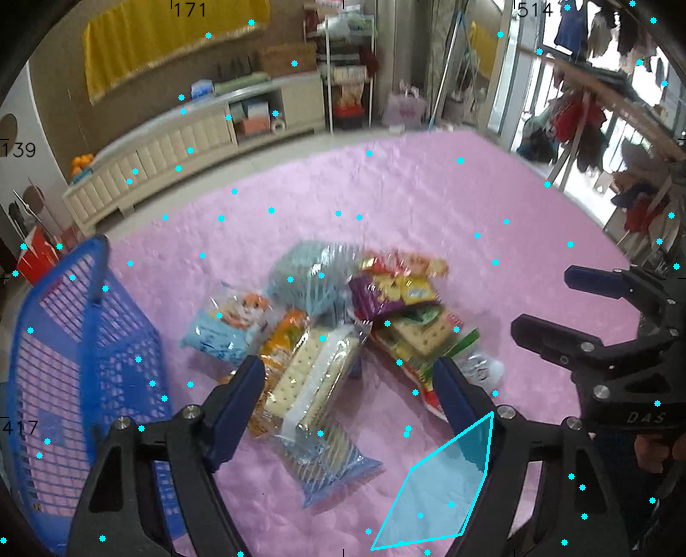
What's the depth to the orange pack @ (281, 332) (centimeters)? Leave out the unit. 20.7
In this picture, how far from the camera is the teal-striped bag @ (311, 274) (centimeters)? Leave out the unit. 20.6
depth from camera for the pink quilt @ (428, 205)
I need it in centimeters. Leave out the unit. 33.3
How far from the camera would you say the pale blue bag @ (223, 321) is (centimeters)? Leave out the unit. 19.8
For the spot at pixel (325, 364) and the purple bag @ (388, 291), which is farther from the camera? purple bag @ (388, 291)
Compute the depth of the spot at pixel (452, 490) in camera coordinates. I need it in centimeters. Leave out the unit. 14.5
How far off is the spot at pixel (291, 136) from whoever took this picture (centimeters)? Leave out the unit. 141.9
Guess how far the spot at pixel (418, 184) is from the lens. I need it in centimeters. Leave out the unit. 36.4
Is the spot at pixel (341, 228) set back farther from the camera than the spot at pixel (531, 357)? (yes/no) yes
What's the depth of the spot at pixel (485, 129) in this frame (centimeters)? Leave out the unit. 135.5
